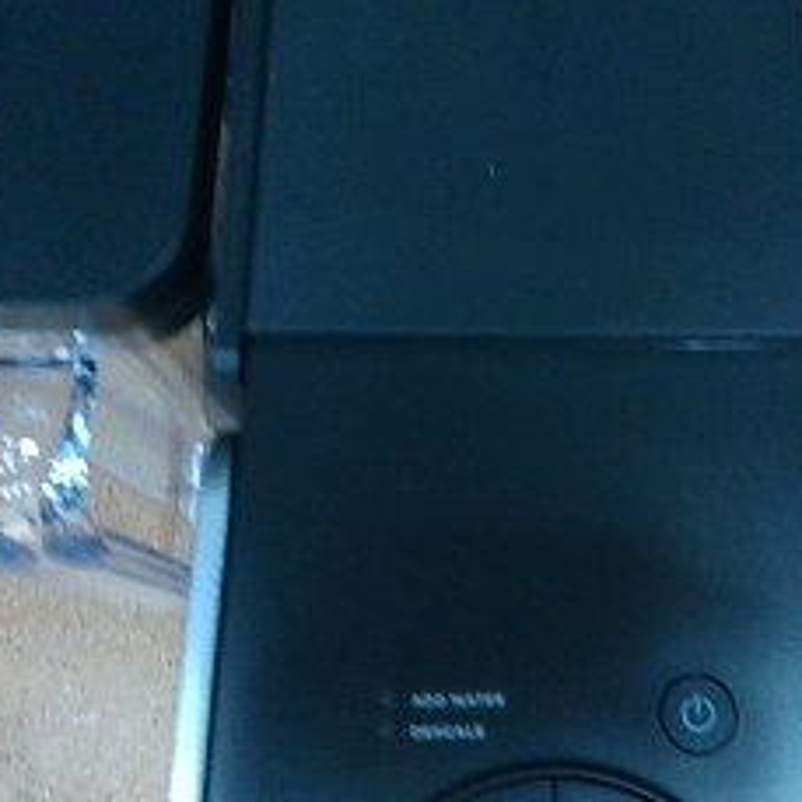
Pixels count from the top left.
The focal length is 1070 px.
<question>What is the distance between the camera and the power button near (695, 712)?
A. 0.088 m
B. 0.173 m</question>
<answer>B</answer>
<question>Please work out how wide the power button near (695, 712) is.</question>
<answer>0.012 m</answer>
